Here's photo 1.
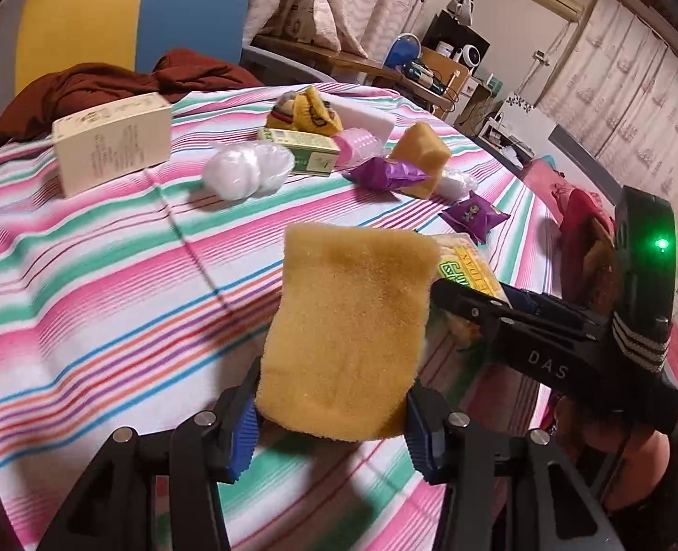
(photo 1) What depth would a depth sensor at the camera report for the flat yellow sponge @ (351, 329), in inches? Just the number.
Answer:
3.7
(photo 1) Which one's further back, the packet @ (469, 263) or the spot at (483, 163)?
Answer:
spot at (483, 163)
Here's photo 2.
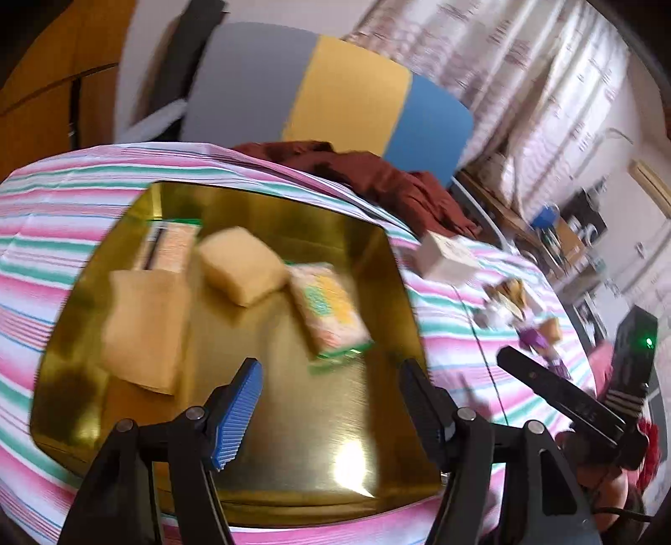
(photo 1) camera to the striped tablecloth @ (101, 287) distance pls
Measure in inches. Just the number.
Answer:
4.6
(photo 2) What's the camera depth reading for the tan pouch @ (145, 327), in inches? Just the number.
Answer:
5.2
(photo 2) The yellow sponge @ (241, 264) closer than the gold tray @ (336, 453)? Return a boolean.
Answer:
False
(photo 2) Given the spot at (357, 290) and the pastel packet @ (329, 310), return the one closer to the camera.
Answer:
pastel packet @ (329, 310)
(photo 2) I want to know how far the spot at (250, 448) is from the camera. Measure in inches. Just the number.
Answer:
6.0
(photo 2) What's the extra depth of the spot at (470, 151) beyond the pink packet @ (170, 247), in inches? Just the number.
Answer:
32.9
